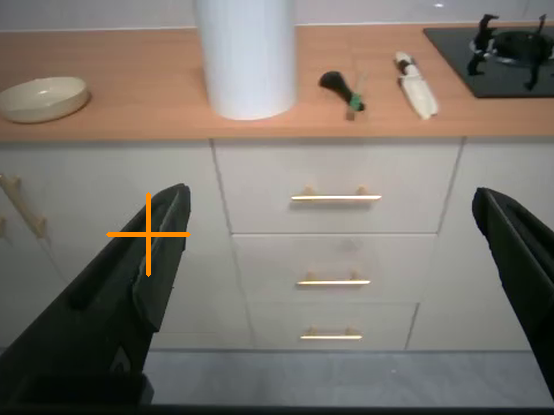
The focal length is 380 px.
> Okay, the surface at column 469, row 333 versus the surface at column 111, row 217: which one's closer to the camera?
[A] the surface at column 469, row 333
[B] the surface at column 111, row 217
[B] the surface at column 111, row 217
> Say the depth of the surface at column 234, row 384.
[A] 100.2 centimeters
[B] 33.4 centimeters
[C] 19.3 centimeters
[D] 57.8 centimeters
[A] 100.2 centimeters
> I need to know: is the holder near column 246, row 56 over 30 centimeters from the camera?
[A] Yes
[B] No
[A] Yes
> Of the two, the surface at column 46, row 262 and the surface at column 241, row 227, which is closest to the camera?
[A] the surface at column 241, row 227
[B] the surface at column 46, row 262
[A] the surface at column 241, row 227
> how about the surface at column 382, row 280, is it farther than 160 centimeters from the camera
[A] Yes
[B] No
[B] No
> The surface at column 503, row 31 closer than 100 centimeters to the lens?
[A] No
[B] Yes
[B] Yes
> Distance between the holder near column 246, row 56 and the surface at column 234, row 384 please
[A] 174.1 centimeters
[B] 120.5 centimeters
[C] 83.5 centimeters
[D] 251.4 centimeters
[C] 83.5 centimeters
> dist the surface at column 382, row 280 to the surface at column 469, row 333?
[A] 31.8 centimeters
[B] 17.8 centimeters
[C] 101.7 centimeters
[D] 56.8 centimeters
[A] 31.8 centimeters
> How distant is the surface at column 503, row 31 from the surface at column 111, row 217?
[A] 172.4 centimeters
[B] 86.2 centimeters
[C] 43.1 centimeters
[B] 86.2 centimeters
